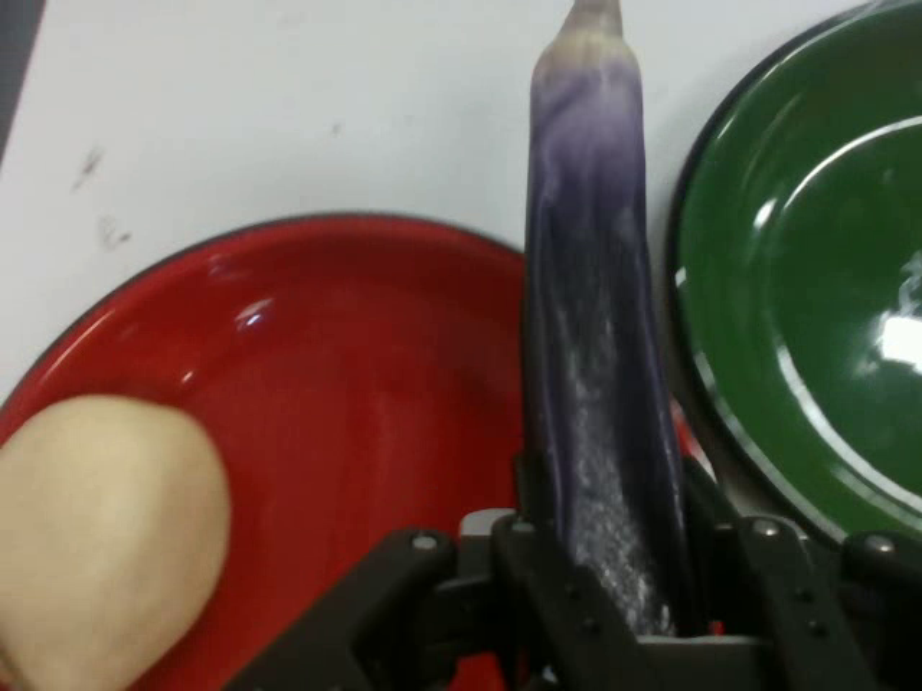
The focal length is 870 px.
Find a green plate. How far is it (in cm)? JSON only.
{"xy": [808, 331], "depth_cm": 28.9}
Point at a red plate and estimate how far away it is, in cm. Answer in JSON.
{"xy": [359, 389], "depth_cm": 30.6}
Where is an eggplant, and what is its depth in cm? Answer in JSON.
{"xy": [597, 375], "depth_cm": 17.0}
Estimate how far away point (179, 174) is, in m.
0.348
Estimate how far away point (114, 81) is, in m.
0.368
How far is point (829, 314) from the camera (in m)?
0.290
